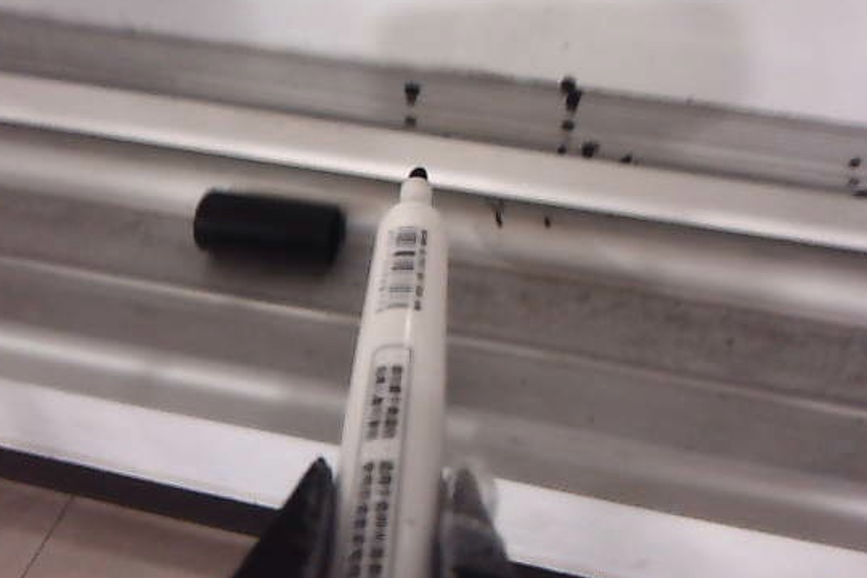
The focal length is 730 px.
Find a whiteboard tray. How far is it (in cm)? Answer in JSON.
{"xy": [697, 354], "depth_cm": 15.2}
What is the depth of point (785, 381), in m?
0.15
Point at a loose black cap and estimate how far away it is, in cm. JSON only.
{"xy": [267, 223], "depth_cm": 17.1}
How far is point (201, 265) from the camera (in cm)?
17.1
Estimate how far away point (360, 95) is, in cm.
17.8
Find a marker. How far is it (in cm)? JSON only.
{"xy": [394, 387], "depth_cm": 10.8}
